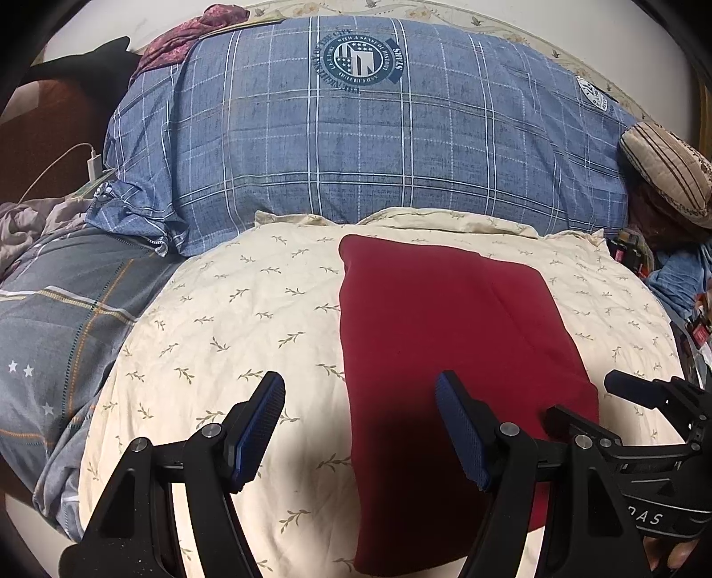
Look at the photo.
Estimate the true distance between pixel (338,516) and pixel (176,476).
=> 134 millimetres.
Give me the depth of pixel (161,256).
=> 421 millimetres.
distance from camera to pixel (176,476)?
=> 59 millimetres.
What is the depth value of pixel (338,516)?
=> 147 millimetres.
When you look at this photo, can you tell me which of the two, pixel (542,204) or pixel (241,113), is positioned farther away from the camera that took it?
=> Pixel (542,204).
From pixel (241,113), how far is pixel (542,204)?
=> 640 millimetres.
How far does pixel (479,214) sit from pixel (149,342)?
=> 586 millimetres.
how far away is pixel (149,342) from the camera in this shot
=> 269 millimetres.
